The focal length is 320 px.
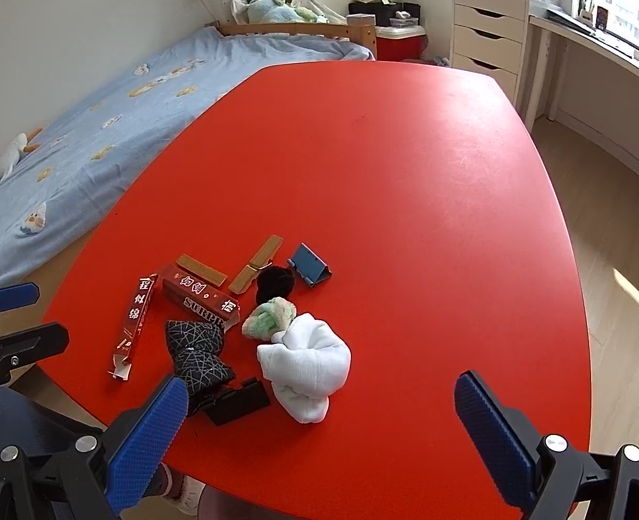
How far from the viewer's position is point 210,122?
0.474 meters

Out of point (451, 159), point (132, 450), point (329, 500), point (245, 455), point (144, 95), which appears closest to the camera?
point (132, 450)

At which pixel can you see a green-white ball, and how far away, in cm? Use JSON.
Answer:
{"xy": [270, 316], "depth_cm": 21.1}

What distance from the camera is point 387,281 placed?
0.781 feet

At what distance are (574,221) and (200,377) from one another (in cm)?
119.8

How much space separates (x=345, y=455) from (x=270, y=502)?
0.054 metres

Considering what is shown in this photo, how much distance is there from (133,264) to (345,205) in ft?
0.717

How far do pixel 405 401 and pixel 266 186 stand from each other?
9.79 inches

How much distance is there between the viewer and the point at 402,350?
0.202 meters

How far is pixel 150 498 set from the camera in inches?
19.65

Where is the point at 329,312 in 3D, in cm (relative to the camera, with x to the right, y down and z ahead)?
(0.7, 3.7, 22.7)

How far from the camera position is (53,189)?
1.914 ft

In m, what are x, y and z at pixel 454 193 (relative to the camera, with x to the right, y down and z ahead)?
(0.132, -0.067, 0.293)

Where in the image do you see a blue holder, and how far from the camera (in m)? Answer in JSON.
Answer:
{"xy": [309, 264], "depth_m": 0.243}

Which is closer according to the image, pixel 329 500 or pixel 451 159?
pixel 329 500

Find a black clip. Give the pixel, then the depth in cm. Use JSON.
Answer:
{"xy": [239, 398], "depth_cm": 17.5}

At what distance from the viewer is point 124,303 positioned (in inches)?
10.10

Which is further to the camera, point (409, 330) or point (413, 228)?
point (413, 228)

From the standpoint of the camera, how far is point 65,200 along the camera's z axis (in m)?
0.526

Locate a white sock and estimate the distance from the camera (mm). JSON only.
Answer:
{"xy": [309, 360], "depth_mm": 162}

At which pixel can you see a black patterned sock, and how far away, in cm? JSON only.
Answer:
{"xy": [196, 354], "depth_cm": 18.1}

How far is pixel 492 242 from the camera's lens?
24.9 cm

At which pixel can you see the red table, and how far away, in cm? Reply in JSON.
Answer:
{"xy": [398, 157], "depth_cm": 33.9}
